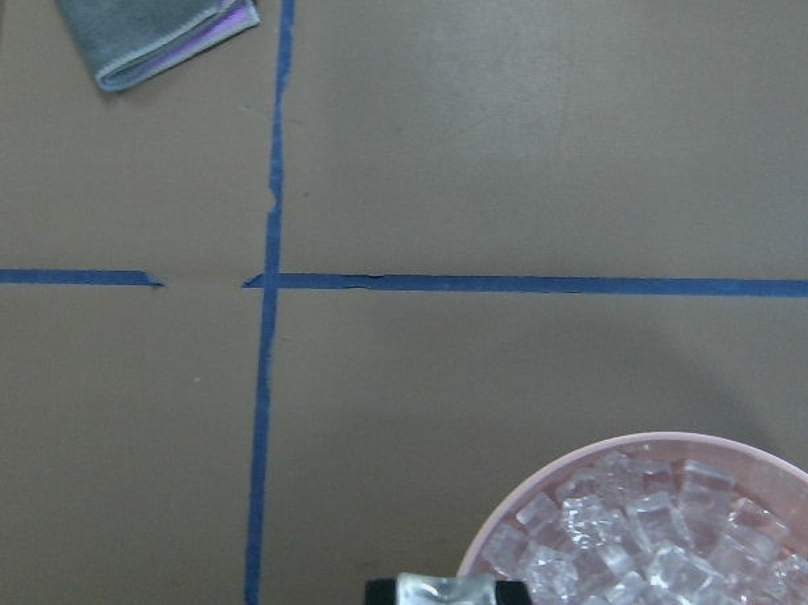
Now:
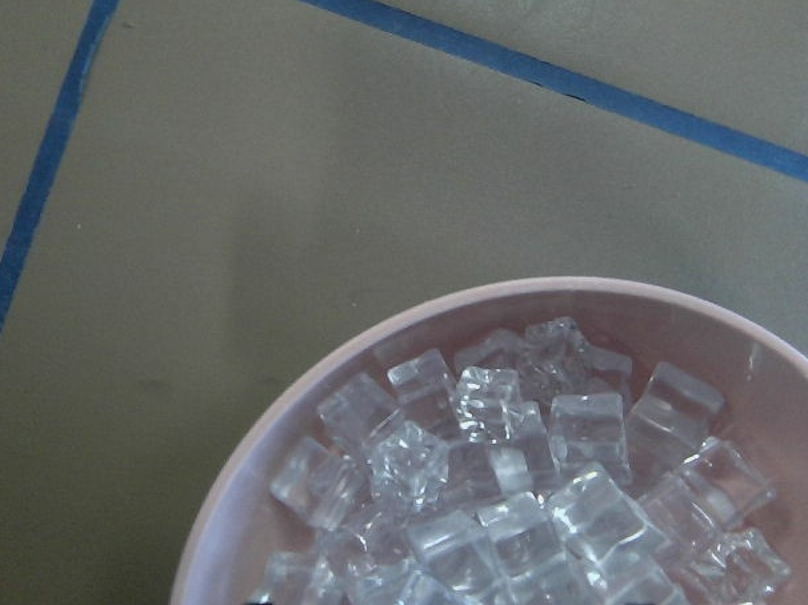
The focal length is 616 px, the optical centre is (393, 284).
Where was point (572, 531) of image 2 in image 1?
[667, 589]
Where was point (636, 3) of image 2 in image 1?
[591, 221]
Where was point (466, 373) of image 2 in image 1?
[565, 504]
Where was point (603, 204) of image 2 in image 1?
[618, 354]
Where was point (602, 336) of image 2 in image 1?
[641, 456]
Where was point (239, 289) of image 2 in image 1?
[401, 484]
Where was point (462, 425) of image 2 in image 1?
[574, 539]
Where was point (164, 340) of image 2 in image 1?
[363, 532]
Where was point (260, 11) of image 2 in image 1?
[361, 304]
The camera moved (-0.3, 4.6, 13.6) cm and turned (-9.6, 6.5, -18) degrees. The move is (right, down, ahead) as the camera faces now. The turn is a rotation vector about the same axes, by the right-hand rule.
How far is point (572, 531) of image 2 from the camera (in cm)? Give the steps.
Same point in image 1: (667, 589)
Lens distortion: small
Without the rotation = (667, 589) rotated by (9.6, -6.5, 18) degrees = (492, 514)
Parallax in x = 492 − 572 = -80 px
Pixels from centre = 492 − 393 = 99 px
Depth = (focal length × move right − pixels from centre × move ahead) / parallax = (616 × (-0.3) − 99 × 13.6) / (-80) = (-184.8 − 1346.4) / (-80) = -1531.2 / (-80) = 19.1 cm
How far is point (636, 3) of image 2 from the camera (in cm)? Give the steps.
Same point in image 1: (591, 221)
Lens distortion: small
Without the rotation = (591, 221) rotated by (9.6, -6.5, 18) degrees = (546, 173)
Parallax in y = 173 − 3 = 170 px
Pixels from centre = 173 − 284 = -111 px
Depth = (focal length × move down − pixels from centre × move ahead) / parallax = (616 × 4.6 − (-111) × 13.6) / 170 = (2833.6 − (-1509.6)) / 170 = 4343.2 / 170 = 25.5 cm
